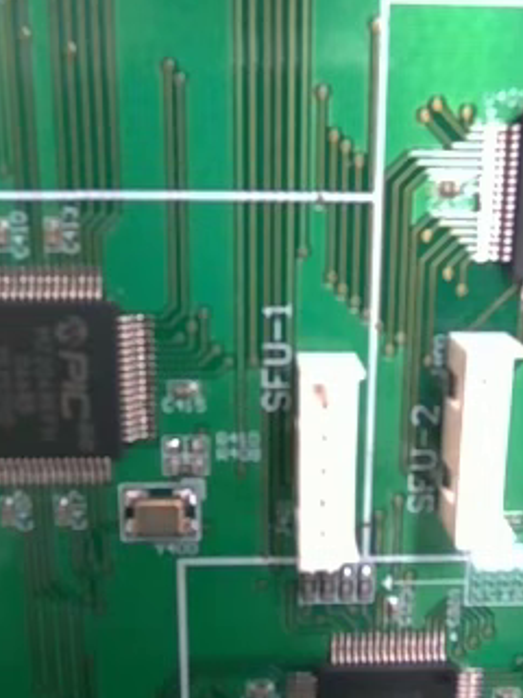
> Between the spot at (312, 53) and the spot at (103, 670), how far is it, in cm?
4.2
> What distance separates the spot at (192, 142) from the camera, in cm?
5.0
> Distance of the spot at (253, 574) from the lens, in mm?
56
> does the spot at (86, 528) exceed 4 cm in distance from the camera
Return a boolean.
True
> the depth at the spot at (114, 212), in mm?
51
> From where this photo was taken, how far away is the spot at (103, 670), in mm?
57
